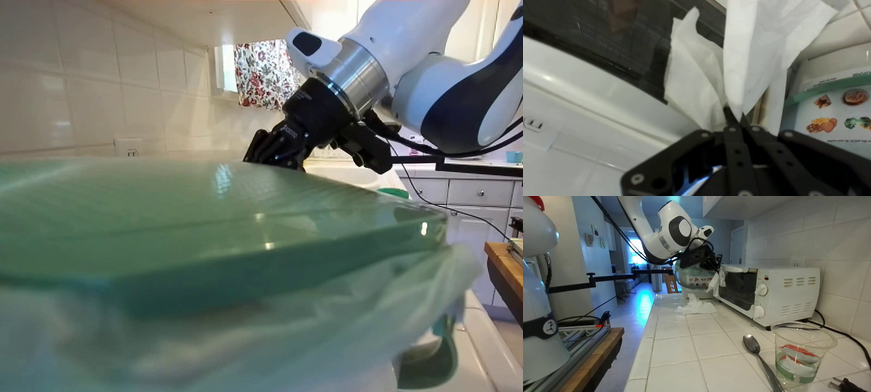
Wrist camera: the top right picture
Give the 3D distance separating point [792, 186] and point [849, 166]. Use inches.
Roughly 1.6 inches.
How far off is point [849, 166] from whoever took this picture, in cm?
Around 9.4 centimetres.
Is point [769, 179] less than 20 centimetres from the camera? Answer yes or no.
Yes.
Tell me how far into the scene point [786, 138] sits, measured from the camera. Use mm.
The camera is 116 millimetres from point [786, 138].
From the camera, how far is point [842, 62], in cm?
Its depth is about 25.2 centimetres.
